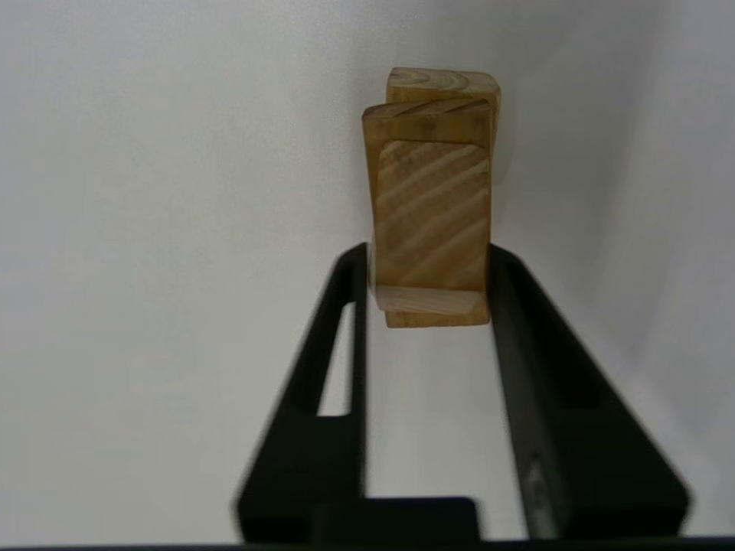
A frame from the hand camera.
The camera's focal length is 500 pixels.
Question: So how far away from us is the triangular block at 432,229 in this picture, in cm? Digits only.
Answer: 10.6

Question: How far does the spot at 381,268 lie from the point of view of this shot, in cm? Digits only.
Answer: 11.0

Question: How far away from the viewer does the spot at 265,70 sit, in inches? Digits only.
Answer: 6.0

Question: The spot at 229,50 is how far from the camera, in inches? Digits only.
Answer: 5.9

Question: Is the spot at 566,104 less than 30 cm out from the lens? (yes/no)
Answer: yes

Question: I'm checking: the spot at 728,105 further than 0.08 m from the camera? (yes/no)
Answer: yes

